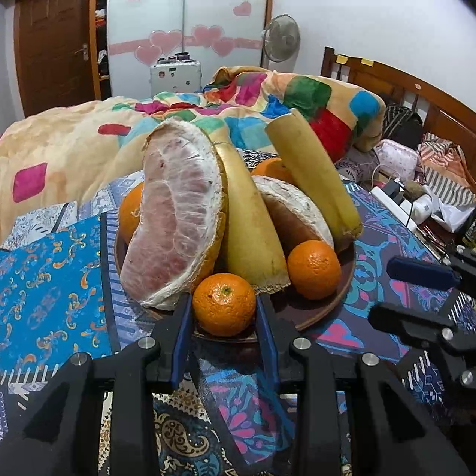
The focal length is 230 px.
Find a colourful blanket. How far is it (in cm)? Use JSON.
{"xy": [57, 156], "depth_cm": 36.4}
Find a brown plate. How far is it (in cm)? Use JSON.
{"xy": [294, 308], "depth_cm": 13.5}
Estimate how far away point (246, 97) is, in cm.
72.7
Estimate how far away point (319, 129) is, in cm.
53.1
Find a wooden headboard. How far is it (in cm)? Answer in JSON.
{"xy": [385, 76], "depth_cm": 81.1}
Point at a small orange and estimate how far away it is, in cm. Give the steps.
Pixel: (223, 301)
Edge pixels: (192, 305), (255, 305)
Apparent size = 255 - 192 = 63 px
Real size ≈ 3.1 cm
Depth = focal length · real size / apparent size = 230 · 3.1 / 63 = 11.3 cm
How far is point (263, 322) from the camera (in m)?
0.09
